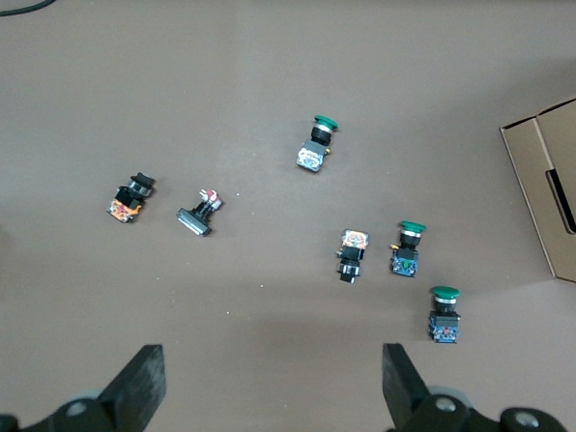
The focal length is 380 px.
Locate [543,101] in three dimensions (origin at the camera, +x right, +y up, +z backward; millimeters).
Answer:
(383, 171, -546)

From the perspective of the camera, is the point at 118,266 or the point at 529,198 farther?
the point at 118,266

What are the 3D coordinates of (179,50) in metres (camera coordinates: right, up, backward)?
(-0.167, 0.255, -0.581)

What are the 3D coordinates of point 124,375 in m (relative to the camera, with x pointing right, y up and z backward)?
(-0.055, -0.054, -0.125)

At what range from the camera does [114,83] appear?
58.8 cm

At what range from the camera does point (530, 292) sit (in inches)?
21.61

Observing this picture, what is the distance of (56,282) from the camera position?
0.596m

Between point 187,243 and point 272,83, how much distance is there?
0.907 feet

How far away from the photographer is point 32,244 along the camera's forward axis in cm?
59.8

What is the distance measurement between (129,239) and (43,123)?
0.749 ft

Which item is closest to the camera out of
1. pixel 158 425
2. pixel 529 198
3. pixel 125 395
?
pixel 125 395

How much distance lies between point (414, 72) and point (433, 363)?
0.444 meters

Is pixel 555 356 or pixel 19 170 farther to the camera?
pixel 19 170

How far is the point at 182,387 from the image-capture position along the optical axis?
1.917 feet

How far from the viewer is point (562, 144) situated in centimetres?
44.0

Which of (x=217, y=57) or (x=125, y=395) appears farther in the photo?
(x=217, y=57)

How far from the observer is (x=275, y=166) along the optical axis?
572mm

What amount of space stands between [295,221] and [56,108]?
41.5cm

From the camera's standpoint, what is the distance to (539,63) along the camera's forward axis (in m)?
0.546

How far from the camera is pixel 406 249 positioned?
540mm

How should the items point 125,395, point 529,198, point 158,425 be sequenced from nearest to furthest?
point 125,395 < point 529,198 < point 158,425

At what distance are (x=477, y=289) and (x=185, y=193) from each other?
47.0 cm

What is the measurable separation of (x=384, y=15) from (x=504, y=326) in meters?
0.504
